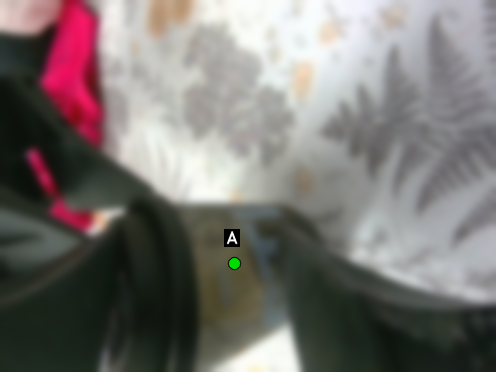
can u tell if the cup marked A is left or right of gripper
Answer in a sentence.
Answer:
The side of the gripper that the cup marked A is on is the right.
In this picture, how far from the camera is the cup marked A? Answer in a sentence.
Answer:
The cup marked A appears at a camera distance of 14.0 centimeters.
